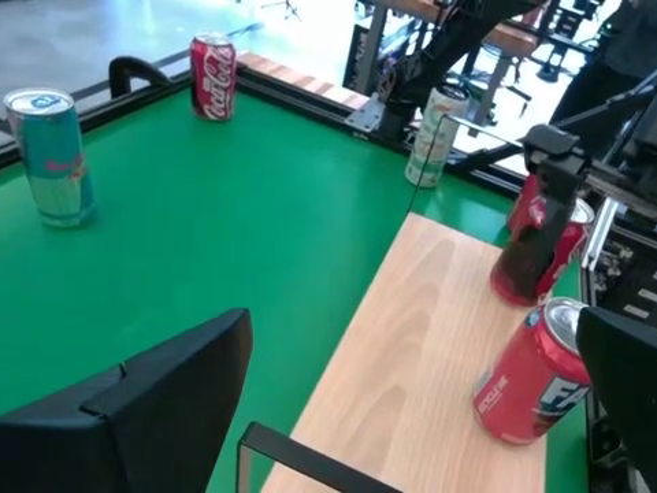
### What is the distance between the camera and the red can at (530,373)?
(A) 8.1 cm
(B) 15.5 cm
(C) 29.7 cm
(C) 29.7 cm

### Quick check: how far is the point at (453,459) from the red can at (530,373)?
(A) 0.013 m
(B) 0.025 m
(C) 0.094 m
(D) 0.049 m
(C) 0.094 m

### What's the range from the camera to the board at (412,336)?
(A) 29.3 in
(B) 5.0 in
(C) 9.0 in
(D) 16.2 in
(D) 16.2 in

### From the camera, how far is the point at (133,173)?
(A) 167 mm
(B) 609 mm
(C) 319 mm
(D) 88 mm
(B) 609 mm

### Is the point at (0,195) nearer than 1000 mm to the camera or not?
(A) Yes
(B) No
(A) Yes

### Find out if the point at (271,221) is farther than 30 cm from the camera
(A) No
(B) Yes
(B) Yes

